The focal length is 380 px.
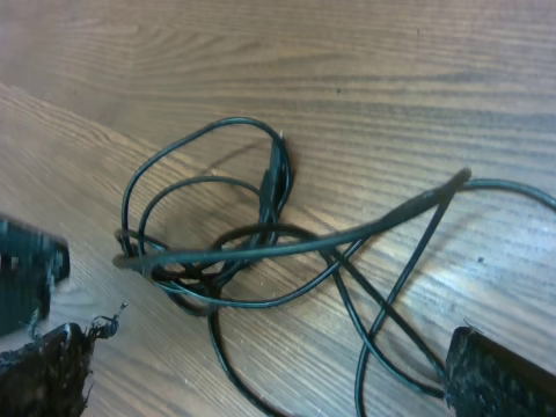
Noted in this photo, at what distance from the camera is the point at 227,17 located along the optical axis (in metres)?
0.358

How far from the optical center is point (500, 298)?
0.670 ft

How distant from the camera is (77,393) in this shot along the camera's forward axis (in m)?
0.084

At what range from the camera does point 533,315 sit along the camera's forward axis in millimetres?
196

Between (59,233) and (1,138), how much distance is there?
23.6cm

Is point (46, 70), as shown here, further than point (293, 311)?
Yes

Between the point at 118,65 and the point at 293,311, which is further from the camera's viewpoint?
the point at 118,65

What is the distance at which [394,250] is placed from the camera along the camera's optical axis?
0.237 meters

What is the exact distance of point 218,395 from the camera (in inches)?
10.82

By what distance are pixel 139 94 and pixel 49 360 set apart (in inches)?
14.65

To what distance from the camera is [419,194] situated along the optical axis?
23.7cm

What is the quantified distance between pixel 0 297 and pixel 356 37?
0.273m

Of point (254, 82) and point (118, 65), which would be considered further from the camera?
point (118, 65)

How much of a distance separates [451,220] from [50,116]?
1.611 feet

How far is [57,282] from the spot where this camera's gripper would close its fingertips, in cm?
8.0

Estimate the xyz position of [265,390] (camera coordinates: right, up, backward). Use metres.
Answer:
(-0.008, -0.125, -0.258)

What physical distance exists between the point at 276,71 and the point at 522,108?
183 millimetres

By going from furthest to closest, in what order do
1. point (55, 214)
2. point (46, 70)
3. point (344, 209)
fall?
point (46, 70) → point (55, 214) → point (344, 209)

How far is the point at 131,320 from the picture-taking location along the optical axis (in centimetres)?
33.3

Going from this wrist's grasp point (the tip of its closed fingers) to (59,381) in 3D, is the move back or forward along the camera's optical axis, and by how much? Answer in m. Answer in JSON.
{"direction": "back", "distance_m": 0.017}

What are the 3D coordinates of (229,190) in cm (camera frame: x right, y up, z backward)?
(-4.0, 1.5, -31.1)

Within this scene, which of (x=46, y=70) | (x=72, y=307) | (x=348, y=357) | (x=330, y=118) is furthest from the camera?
(x=46, y=70)

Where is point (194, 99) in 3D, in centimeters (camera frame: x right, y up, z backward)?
(-8.0, 10.4, -35.6)

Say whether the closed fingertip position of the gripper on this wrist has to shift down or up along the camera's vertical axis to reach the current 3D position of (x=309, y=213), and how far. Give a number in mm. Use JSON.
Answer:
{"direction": "up", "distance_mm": 31}

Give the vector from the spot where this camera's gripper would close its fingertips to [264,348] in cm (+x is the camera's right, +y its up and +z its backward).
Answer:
(-0.8, -6.4, -17.0)

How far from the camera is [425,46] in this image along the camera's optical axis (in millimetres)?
256

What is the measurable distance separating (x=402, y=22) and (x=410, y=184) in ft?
0.398
